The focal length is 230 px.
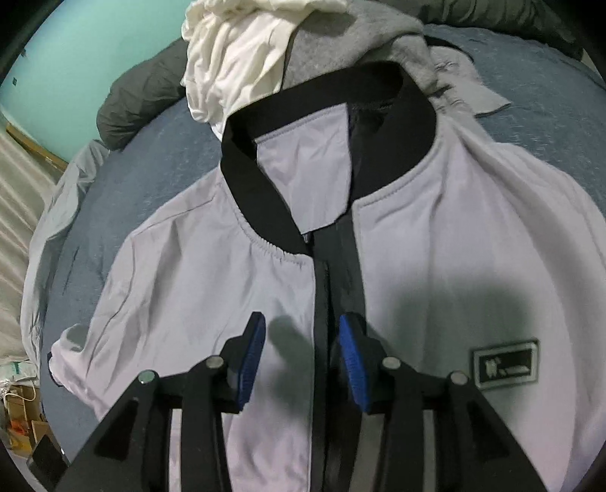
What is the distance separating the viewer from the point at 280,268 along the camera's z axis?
14.1cm

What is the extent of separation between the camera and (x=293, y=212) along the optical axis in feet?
0.514

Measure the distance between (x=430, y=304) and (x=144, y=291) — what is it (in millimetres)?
217

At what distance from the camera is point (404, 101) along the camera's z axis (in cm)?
11.8

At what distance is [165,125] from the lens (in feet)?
1.462

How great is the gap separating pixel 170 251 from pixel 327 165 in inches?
6.15

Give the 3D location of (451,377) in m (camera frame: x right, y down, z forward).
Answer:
(0.052, 0.041, 0.060)

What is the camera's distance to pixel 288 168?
0.547 feet

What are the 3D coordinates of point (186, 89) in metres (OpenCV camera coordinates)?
(-0.158, -0.233, 0.227)

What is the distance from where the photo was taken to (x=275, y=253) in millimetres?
147

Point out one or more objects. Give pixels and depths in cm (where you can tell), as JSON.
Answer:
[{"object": "jacket", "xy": [435, 242], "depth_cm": 10.5}, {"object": "dark zipper placket", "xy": [342, 273], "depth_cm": 12.5}, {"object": "sweater", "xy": [352, 49]}, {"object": "shirt", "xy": [242, 64], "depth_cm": 16.7}]

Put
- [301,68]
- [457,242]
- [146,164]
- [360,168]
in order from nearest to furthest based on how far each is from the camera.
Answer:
1. [457,242]
2. [360,168]
3. [301,68]
4. [146,164]

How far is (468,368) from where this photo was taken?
81mm

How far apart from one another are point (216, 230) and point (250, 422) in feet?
0.470

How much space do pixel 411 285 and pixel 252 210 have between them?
0.118 m

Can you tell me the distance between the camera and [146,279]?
180mm

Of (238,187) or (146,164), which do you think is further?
(146,164)

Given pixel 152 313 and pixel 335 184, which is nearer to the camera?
pixel 335 184
